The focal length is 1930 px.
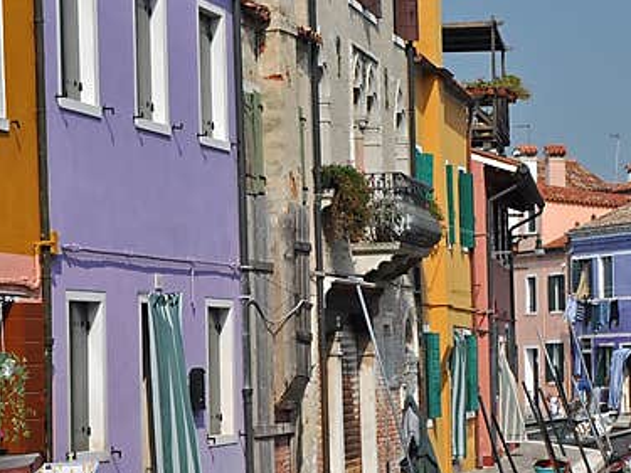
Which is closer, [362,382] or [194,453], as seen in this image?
[194,453]

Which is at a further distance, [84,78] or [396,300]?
[396,300]

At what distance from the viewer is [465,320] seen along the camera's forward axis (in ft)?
120

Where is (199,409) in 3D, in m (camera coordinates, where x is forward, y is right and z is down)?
(19.99, -1.20, 1.79)

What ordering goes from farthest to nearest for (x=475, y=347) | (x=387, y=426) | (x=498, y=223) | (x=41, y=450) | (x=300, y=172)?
(x=498, y=223) > (x=475, y=347) > (x=387, y=426) > (x=300, y=172) > (x=41, y=450)

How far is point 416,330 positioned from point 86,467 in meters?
15.2

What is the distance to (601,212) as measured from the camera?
245 ft

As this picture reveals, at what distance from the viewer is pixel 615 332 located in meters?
60.1

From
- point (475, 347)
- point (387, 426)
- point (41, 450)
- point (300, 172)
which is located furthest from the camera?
point (475, 347)

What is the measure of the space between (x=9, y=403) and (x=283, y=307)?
709cm

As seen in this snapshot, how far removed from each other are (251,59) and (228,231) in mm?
2423

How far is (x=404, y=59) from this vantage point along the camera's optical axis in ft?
102

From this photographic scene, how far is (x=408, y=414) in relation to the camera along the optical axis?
2847 cm

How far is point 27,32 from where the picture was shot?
16741 millimetres

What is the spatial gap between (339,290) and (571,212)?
157 ft

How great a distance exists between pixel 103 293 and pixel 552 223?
54.3m

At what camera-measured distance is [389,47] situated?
98.2ft

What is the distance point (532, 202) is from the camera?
4499 centimetres

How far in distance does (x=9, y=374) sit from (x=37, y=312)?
833 mm

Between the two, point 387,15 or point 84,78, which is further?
point 387,15

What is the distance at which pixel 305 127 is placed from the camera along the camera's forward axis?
23.7 m

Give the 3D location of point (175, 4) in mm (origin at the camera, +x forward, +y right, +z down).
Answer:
(20078, -1421, -2370)

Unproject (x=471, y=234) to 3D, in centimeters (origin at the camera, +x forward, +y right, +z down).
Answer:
(3759, 304, -4)
